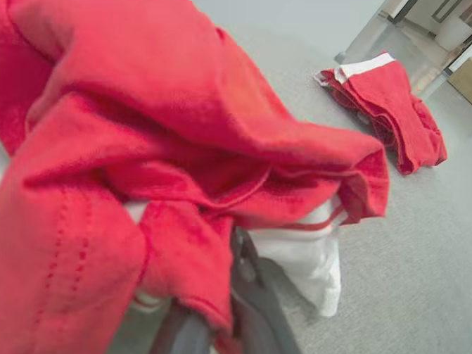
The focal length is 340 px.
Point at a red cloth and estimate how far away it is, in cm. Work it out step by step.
Pixel: (375, 91)
Opposite edges: (361, 72), (433, 165)
Span in pixels = sqrt((433 - 361)**2 + (165 - 72)**2) = 118 px
True span ~ 13.4 cm
Distance from the camera = focal length * true span / span in pixels = 340 * 13.4 / 118 = 38.6 cm
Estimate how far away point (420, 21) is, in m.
3.632
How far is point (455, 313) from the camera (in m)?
0.288
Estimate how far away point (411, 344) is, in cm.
23.4
